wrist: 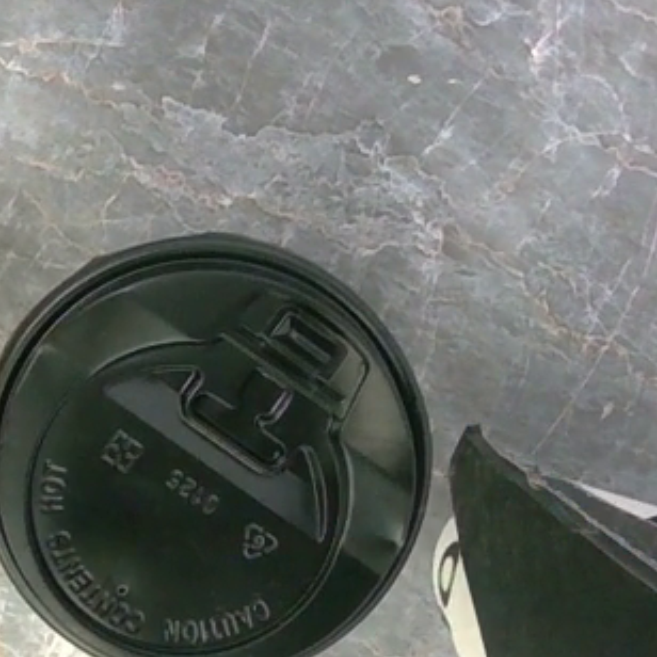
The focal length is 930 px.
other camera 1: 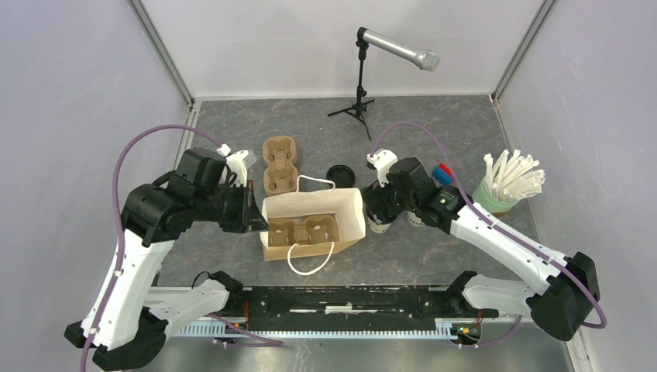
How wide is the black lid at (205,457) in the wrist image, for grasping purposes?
89 millimeters
